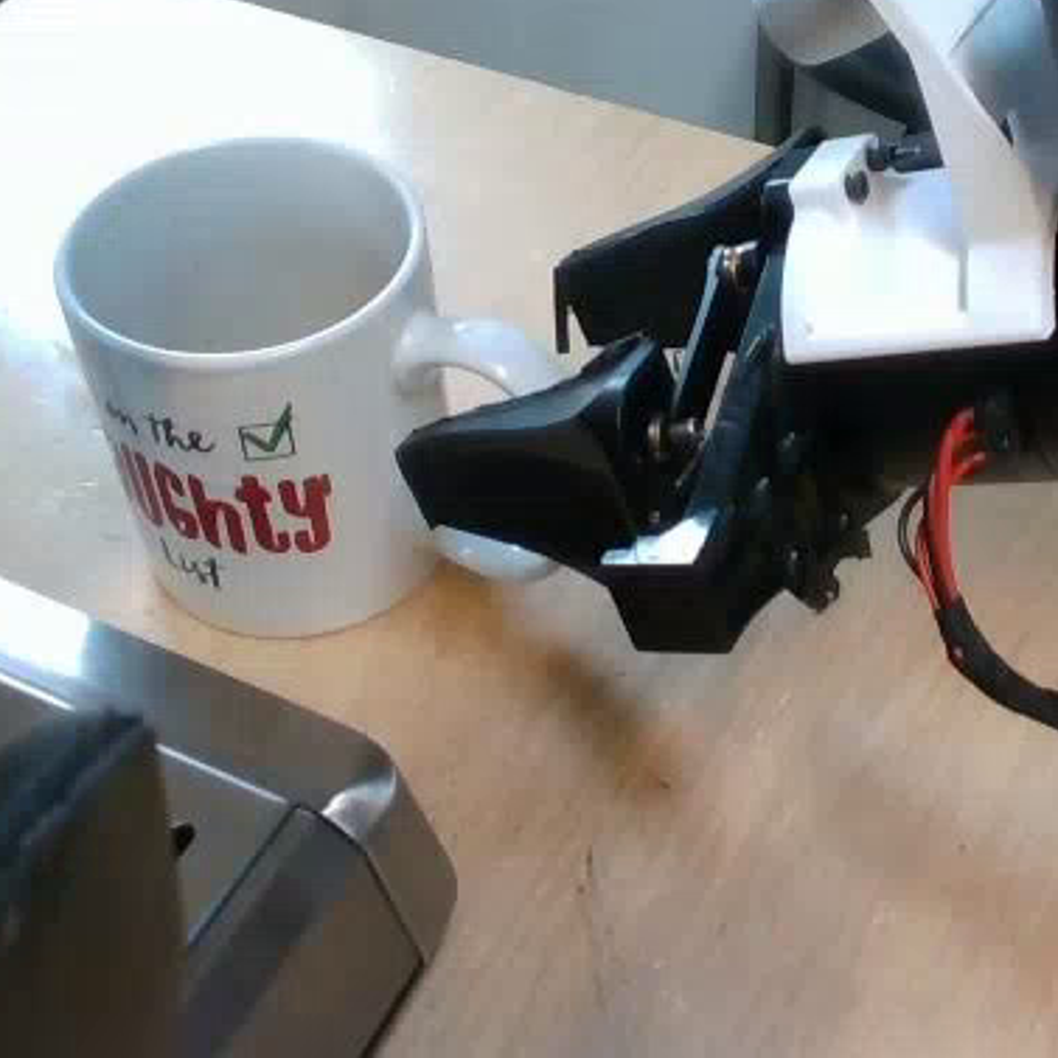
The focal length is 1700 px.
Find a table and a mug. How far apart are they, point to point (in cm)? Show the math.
Table: pixel (644, 136), depth ≈ 56.2 cm
Mug: pixel (251, 385), depth ≈ 35.2 cm
Difference across the image ≈ 12.0 cm
Depth difference = 56.2 - 35.2 = 21.0 cm
Distance = sqrt(difference across the image^2 + depth difference^2) = sqrt(12.0^2 + 21.0^2) = 24.2 cm
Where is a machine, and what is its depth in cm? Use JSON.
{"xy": [296, 848], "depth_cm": 30.8}
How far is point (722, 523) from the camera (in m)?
0.29
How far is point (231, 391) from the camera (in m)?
0.35
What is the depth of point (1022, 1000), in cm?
34.8
